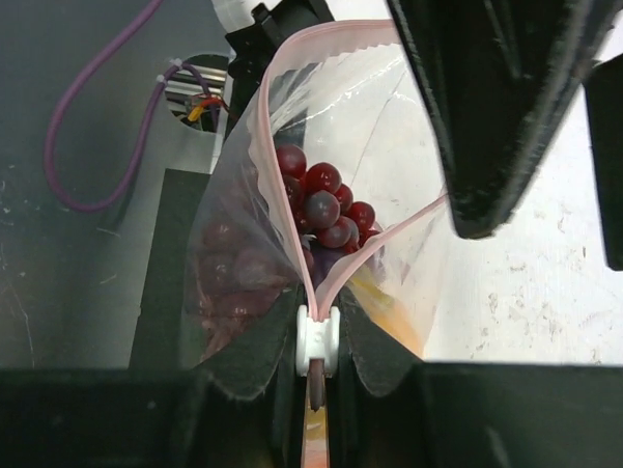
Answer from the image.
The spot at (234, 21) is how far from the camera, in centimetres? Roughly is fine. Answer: It's about 37 centimetres away.
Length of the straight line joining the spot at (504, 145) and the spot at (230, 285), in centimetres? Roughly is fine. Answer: approx 14 centimetres
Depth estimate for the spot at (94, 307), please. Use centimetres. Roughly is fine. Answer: It's about 42 centimetres away.
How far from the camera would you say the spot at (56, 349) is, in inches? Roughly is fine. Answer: I'd say 16 inches.
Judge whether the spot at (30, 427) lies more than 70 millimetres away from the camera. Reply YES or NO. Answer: NO
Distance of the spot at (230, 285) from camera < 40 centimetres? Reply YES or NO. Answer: YES
